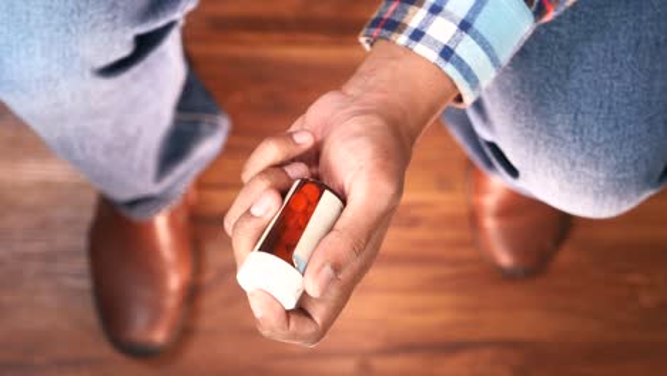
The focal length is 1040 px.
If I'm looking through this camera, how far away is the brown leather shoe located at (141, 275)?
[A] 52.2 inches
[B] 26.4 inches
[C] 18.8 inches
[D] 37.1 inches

A

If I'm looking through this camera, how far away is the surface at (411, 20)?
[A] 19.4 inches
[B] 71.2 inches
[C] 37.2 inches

C

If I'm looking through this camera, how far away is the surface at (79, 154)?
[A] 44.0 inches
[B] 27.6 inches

A

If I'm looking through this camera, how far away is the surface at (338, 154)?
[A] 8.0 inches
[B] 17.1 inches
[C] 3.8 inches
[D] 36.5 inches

D

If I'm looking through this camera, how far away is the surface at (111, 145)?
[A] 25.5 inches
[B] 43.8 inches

B

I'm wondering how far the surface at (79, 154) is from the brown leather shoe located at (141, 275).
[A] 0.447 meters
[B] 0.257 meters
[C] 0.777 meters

B

